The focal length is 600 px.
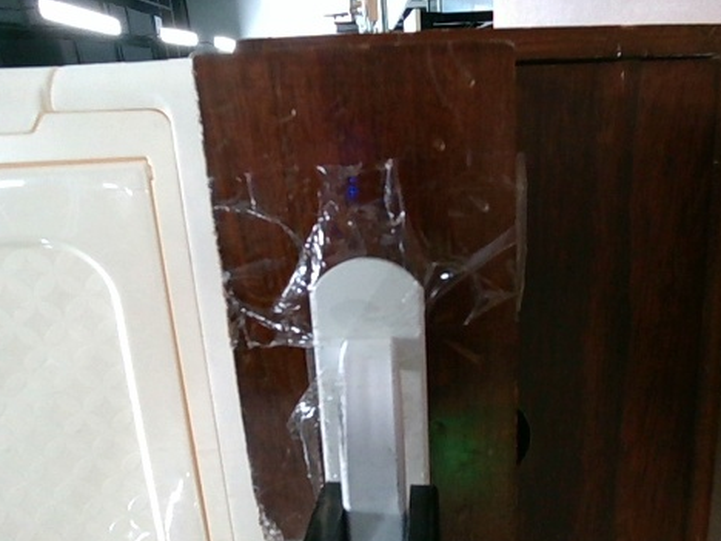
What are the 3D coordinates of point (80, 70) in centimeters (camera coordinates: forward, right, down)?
(25.2, -11.1, -8.0)

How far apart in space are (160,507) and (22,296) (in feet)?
0.381

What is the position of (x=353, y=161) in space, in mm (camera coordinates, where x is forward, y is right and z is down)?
(151, -1, -27)

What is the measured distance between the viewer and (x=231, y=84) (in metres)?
0.149

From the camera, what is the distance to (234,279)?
16.2cm

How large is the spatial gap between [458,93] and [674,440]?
217mm

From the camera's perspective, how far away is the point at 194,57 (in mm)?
148

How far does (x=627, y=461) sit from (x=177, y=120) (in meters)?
0.253

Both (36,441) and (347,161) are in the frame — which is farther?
(36,441)

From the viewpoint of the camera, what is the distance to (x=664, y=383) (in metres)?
0.262

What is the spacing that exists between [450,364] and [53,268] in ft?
0.619

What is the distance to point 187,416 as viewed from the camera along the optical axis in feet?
0.920

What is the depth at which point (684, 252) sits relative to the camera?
0.811 ft

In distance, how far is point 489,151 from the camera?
0.148 meters

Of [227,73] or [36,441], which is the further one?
[36,441]

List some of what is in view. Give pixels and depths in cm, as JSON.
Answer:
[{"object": "handle", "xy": [370, 396], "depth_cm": 14.1}]

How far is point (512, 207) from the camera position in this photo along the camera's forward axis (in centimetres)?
15.1

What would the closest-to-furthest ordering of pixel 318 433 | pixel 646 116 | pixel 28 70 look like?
1. pixel 318 433
2. pixel 646 116
3. pixel 28 70
